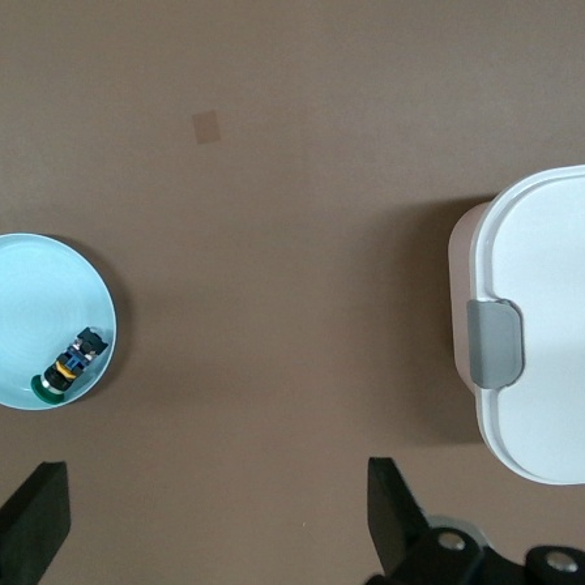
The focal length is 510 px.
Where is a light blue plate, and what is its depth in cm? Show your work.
Location: (21, 294)
Opposite edges: (27, 234), (27, 409)
Span in the image = 409 - 234 = 175 px
Real span: about 18.5 cm
Depth = focal length * real span / span in the image = 510 * 18.5 / 175 = 53.9 cm
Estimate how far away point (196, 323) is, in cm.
53.0
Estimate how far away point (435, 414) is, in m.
0.534
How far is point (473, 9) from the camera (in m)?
0.474
